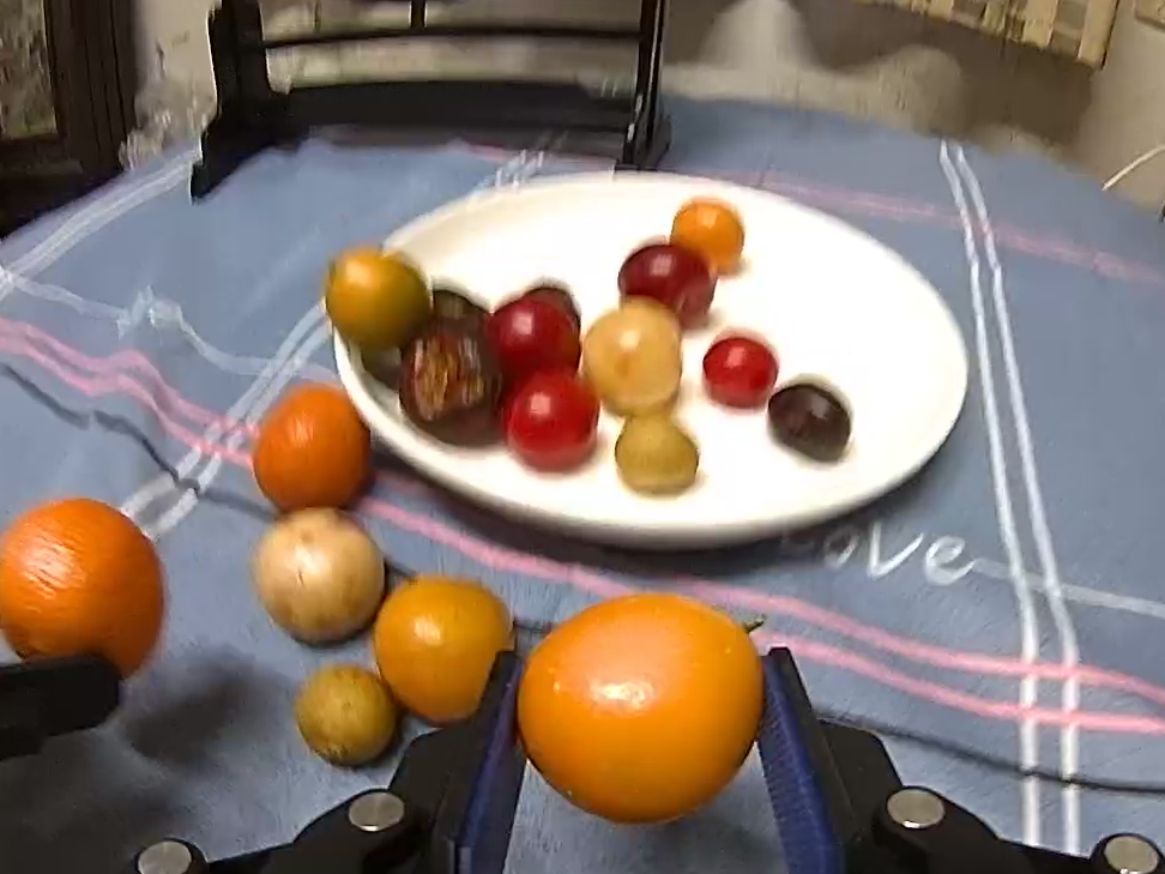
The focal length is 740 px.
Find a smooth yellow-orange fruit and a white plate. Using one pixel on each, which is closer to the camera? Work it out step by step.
Smooth yellow-orange fruit: at (641, 706), depth ≈ 9.8 cm
White plate: at (887, 470), depth ≈ 22.5 cm
Depths: 9.8 < 22.5
Answer: smooth yellow-orange fruit
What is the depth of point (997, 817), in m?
0.165
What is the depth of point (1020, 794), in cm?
16.9
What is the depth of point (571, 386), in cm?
24.4
